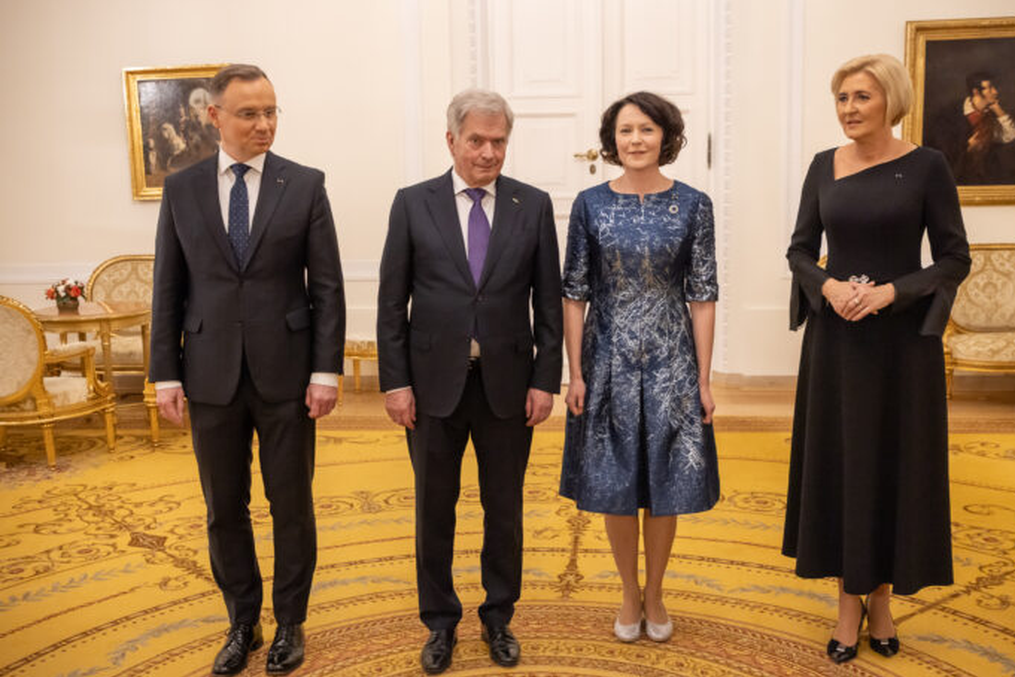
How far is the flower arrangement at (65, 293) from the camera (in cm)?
555.5
